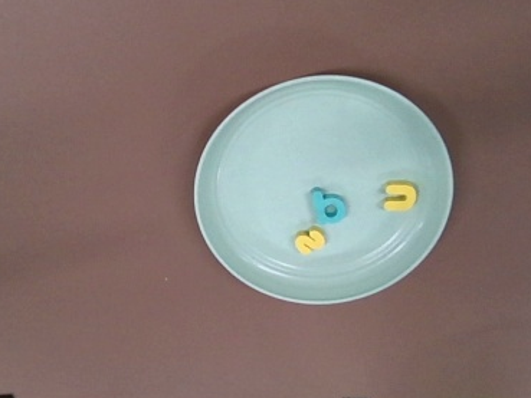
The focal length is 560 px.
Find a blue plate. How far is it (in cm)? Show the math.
Location: (340, 135)
Endpoints: (198, 215), (449, 164)
Span in pixels = sqrt((449 - 198)**2 + (215 - 164)**2) = 256 px
Actual span ~ 20.0 cm
Depth = focal length * actual span / span in pixels = 560 * 20.0 / 256 = 43.8 cm
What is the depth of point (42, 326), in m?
0.55
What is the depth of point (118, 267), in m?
0.51
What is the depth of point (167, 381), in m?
0.57
